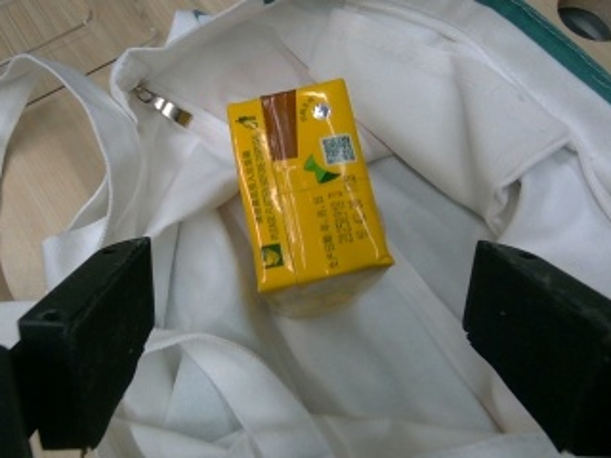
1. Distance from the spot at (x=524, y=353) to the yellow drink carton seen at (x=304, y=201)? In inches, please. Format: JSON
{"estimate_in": 2.7}
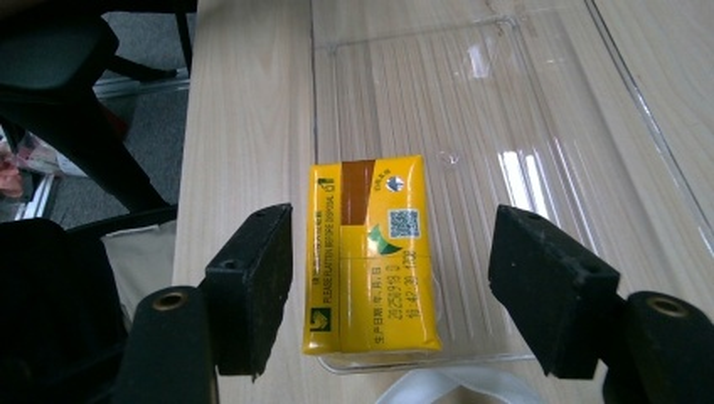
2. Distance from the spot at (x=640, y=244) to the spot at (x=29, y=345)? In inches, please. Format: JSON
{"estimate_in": 16.9}
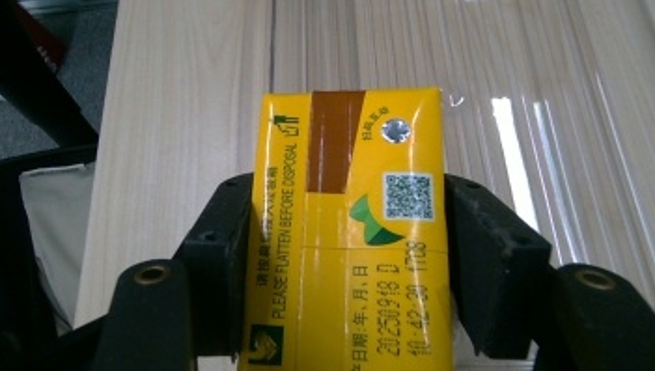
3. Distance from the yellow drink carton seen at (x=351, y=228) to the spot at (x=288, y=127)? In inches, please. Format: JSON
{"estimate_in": 0.9}
